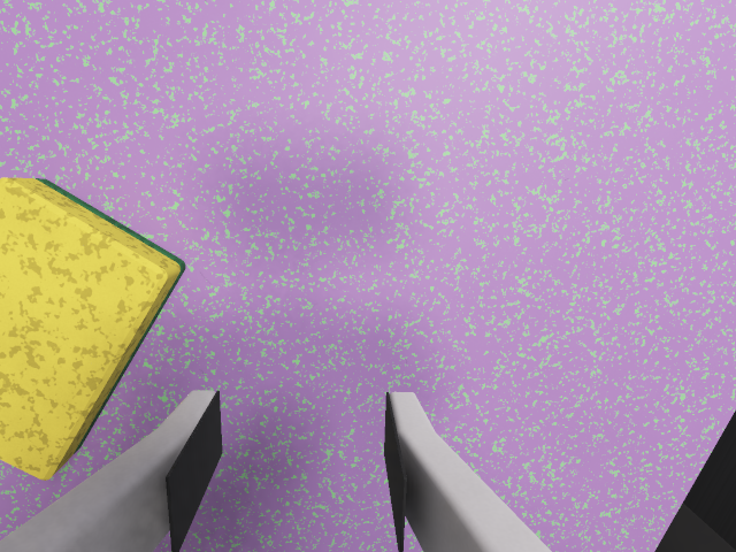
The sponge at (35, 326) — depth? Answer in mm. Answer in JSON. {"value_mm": 166}
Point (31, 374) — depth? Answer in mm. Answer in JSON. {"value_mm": 170}
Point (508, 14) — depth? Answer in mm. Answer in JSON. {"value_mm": 182}
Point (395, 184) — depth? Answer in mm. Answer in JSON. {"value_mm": 192}
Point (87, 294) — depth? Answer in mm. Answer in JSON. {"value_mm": 165}
